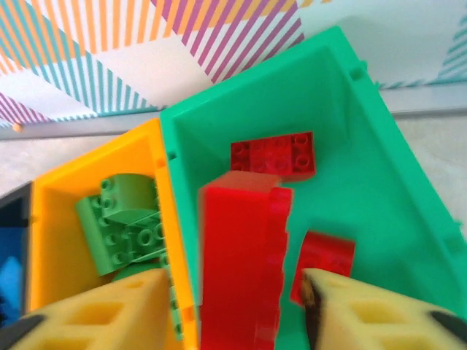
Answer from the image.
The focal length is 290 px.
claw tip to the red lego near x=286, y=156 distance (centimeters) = 12.9
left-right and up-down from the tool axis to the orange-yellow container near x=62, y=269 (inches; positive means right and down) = [-4.9, 3.1]
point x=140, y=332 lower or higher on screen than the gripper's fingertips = lower
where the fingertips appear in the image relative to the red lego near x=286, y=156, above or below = below
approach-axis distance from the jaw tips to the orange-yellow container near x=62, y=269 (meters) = 0.087
